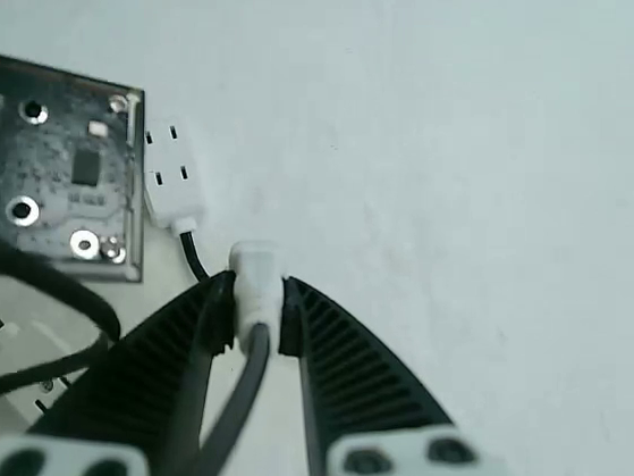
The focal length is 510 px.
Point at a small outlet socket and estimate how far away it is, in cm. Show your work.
Position in the image: (171, 176)
Edge pixels: (169, 118), (177, 234)
Span in the image = sqrt((177 - 169)^2 + (234 - 118)^2) = 116 px
Actual span ≈ 5.7 cm
Distance from the camera = focal length * actual span / span in the image = 510 * 5.7 / 116 = 25.1 cm
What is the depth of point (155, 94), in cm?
28.1
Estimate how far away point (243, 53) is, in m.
0.294
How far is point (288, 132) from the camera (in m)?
0.275
